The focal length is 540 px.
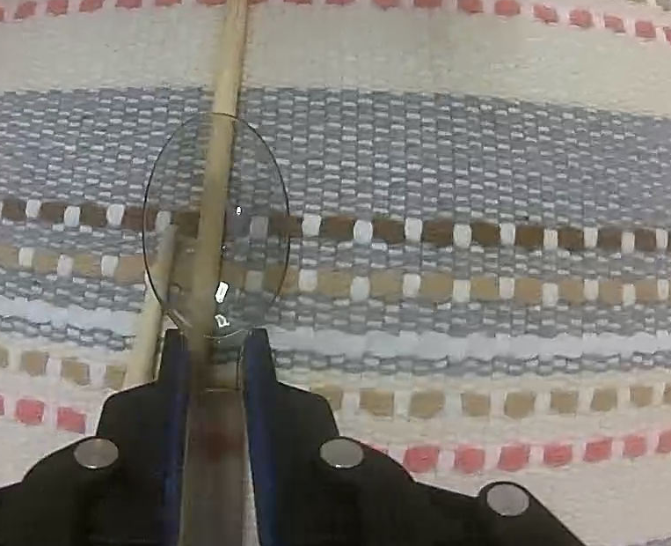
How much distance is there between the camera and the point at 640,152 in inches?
5.61

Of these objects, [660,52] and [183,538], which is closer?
[183,538]

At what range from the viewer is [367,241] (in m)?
0.137

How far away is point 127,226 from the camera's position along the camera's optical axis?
13.6 centimetres

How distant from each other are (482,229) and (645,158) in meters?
0.061

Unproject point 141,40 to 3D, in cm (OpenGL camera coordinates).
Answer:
(-5.6, 6.9, -14.3)

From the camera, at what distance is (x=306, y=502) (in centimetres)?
7.9

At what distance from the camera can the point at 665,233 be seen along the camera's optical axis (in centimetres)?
14.0

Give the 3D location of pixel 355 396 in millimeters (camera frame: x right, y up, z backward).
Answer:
(6, -30, -132)

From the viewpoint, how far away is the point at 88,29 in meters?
0.143

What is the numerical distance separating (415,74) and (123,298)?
3.94 inches

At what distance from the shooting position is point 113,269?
134mm

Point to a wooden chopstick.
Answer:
[231, 34]

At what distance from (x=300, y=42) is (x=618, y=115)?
0.324 ft

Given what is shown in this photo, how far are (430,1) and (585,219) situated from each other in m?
0.077

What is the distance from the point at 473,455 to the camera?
0.131m
